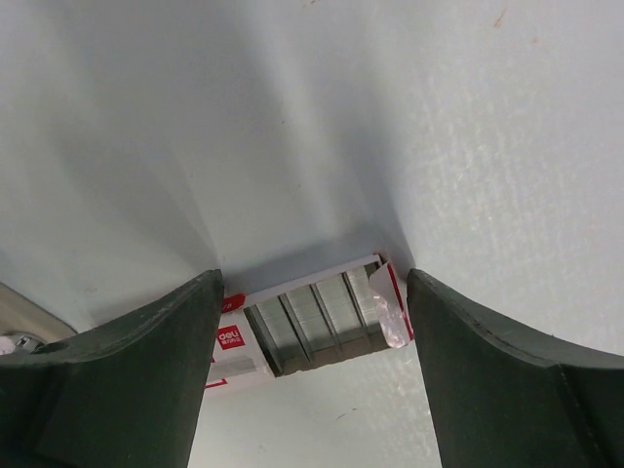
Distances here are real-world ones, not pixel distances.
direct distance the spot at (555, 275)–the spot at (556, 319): 2.1 cm.
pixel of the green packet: Not in the image.
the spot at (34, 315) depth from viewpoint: 15.7 cm.
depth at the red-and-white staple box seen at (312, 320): 15.9 cm.
